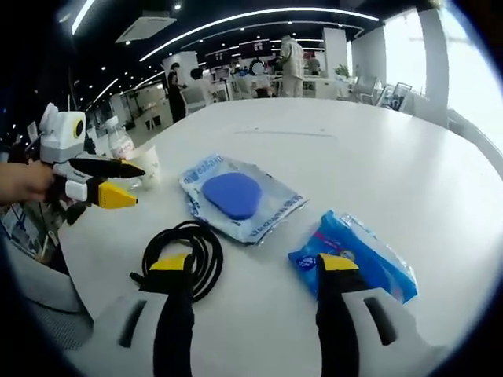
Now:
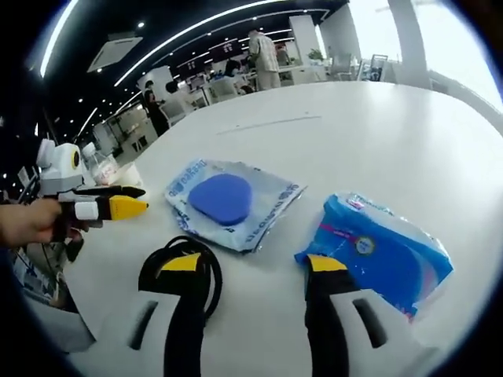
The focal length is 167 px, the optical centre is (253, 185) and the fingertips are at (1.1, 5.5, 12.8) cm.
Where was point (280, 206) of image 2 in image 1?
[284, 211]
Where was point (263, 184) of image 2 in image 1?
[272, 189]
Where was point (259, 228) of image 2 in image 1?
[263, 226]
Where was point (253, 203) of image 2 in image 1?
[261, 204]
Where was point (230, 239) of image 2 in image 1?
[236, 231]
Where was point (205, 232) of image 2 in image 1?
[214, 222]
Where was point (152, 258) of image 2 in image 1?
[162, 236]
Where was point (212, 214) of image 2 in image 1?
[223, 207]
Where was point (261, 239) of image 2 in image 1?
[263, 235]
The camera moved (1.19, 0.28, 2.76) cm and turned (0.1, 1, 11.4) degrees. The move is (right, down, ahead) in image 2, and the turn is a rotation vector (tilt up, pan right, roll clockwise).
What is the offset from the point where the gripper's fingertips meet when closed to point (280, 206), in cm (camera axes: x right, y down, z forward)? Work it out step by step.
In image 1: (284, 211)
Lens distortion: small
Corrected for the turn = (284, 211) rotated by (-0.1, -1, -11.4) degrees = (286, 205)
Shift in x = 286 − 280 = 6 px, too small to triangulate
Estimated depth ≈ 16.9 cm
Right of the camera = (x − centre x) × depth / focal length = (280 − 253) × 16.9 / 167 = 2.7 cm
Down from the camera = (y − centre y) × depth / focal length = (206 − 185) × 16.9 / 167 = 2.1 cm
Offset = (right, down, depth) − fingertips = (2.7, 2.1, 16.9) − (1.1, 5.5, 12.8) = (1.6, -3.4, 4.1) cm
Would closing now pinch that exact spot? no
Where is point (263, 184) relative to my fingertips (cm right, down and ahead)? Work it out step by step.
In image 1: (272, 189)
Lens distortion: small
Corrected for the turn = (272, 189) rotated by (-0.1, -1, -11.4) degrees = (270, 186)
Shift in x = 270 − 263 = 7 px, too small to triangulate
Estimated depth ≈ 21.5 cm
Right of the camera = (x − centre x) × depth / focal length = (263 − 253) × 21.5 / 167 = 1.3 cm
Down from the camera = (y − centre y) × depth / focal length = (184 − 185) × 21.5 / 167 = -0.1 cm
Offset = (right, down, depth) − fingertips = (1.3, -0.1, 21.5) − (1.1, 5.5, 12.8) = (0.2, -5.6, 8.7) cm
Would closing now pinch that exact spot? no
